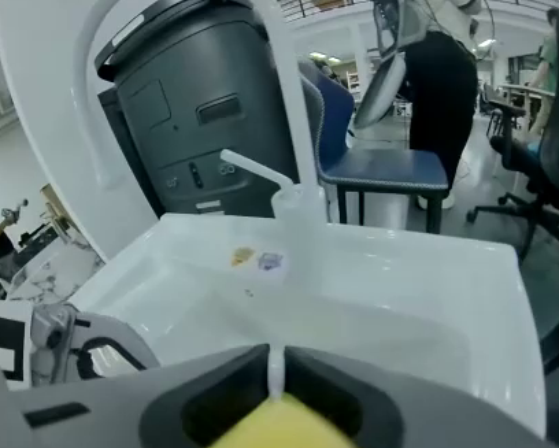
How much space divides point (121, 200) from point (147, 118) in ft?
0.938

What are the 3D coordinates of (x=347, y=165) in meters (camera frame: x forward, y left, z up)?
(0.717, -0.242, 0.215)

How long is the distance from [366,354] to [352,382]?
218mm

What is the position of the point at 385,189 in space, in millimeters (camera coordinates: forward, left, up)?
(569, -311, 105)

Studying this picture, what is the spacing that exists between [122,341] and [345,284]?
25.2 cm

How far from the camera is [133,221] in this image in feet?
2.146

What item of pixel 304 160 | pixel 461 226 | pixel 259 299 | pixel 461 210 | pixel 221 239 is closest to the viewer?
pixel 304 160

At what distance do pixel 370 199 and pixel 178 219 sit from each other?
1.281m

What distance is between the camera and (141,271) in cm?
41.1

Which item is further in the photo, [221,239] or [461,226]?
[461,226]

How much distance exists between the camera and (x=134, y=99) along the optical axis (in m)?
0.528

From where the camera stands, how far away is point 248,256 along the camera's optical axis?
1.073ft

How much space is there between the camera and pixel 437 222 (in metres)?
0.560

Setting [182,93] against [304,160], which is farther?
[182,93]

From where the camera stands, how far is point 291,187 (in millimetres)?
209

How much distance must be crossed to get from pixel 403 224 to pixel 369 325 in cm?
110.6

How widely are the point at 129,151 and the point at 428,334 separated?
0.944 meters

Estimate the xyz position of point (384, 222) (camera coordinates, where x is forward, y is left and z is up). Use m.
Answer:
(1.164, -0.628, 0.017)

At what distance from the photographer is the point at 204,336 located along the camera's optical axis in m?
0.338

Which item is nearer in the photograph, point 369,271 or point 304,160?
point 304,160

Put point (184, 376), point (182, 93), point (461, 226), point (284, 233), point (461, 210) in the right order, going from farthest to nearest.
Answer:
point (461, 210) → point (461, 226) → point (182, 93) → point (284, 233) → point (184, 376)

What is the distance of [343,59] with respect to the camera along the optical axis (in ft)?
11.807

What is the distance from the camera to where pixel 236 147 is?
1.803ft
